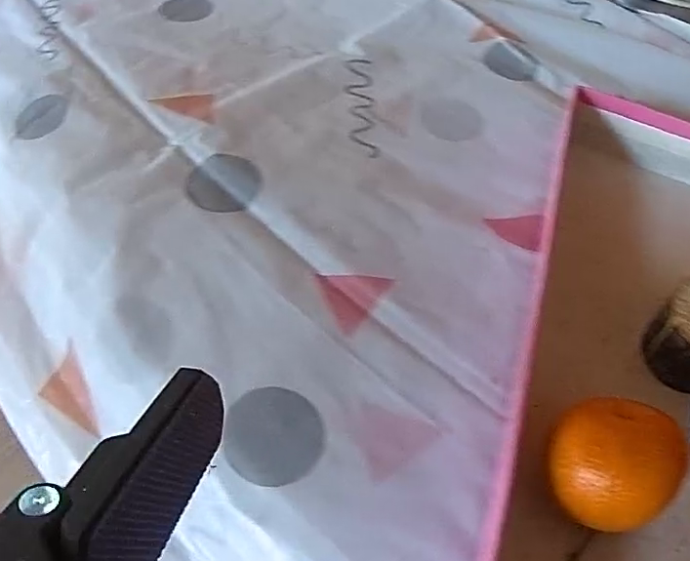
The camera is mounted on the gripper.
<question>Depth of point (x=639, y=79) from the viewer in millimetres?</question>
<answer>~300 millimetres</answer>
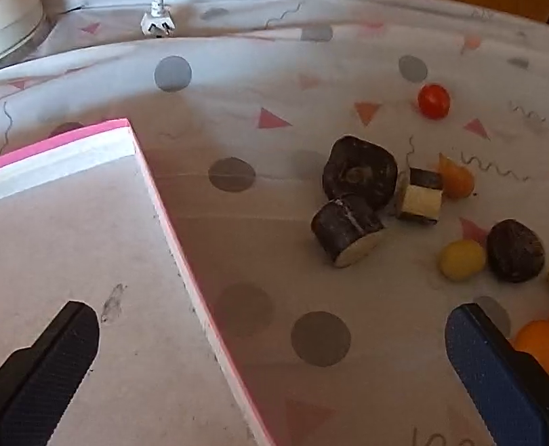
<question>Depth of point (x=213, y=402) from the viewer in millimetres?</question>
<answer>~181 millimetres</answer>
